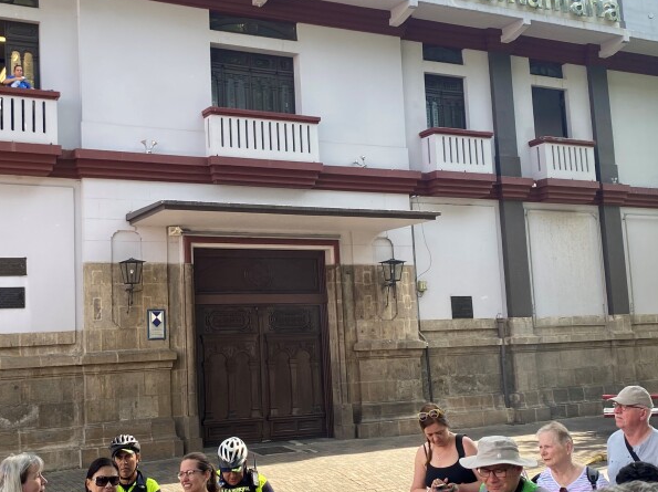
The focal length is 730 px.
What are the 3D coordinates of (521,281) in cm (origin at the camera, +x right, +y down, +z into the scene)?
(441, 83, 1765)

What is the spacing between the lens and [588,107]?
1956cm

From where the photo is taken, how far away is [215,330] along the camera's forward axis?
14.2 m

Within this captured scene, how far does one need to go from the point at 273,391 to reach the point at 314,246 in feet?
10.1

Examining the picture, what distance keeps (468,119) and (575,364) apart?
20.6 ft

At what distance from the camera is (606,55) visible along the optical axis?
1913 cm

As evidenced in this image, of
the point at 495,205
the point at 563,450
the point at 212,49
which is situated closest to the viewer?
the point at 563,450

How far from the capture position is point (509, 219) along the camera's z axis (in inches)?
695

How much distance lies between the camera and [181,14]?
14.3 meters

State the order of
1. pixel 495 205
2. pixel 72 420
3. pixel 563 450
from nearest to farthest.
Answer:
pixel 563 450 → pixel 72 420 → pixel 495 205

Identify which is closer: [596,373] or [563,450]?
[563,450]

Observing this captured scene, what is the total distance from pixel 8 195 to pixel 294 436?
7250mm

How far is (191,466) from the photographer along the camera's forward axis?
174 inches

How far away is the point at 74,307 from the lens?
41.1 feet

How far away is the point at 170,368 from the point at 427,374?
5809 millimetres

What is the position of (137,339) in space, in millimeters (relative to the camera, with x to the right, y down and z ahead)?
(-3449, 1699, 12859)

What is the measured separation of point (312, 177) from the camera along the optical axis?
14.8 m

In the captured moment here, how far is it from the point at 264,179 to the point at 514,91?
7.46 metres

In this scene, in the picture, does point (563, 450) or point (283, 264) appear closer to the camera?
point (563, 450)

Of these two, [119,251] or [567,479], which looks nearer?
[567,479]

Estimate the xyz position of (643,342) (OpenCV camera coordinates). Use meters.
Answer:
(7.70, 2.39, 19.18)

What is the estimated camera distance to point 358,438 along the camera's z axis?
48.8 ft

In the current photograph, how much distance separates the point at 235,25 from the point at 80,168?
4.61 metres
